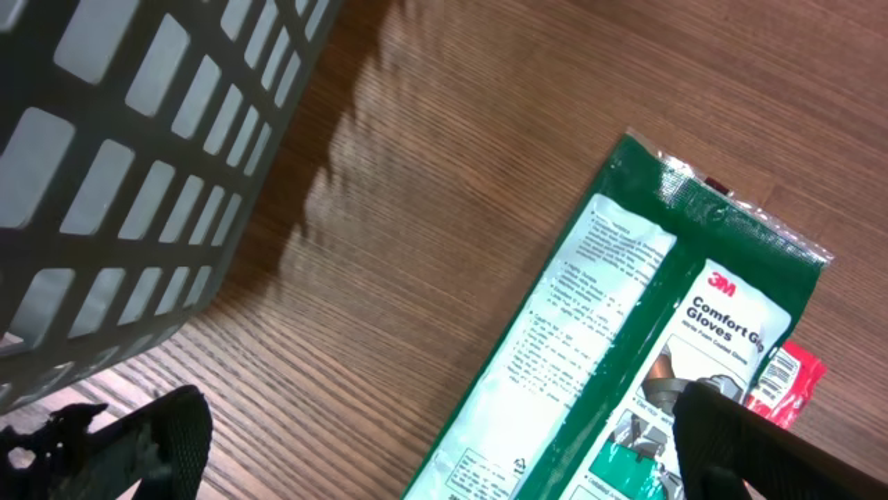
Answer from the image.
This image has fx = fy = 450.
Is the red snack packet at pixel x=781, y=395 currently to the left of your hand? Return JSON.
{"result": false}
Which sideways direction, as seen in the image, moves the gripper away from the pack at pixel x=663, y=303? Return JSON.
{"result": "left"}
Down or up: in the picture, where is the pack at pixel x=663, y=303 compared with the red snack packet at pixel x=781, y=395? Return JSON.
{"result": "up"}
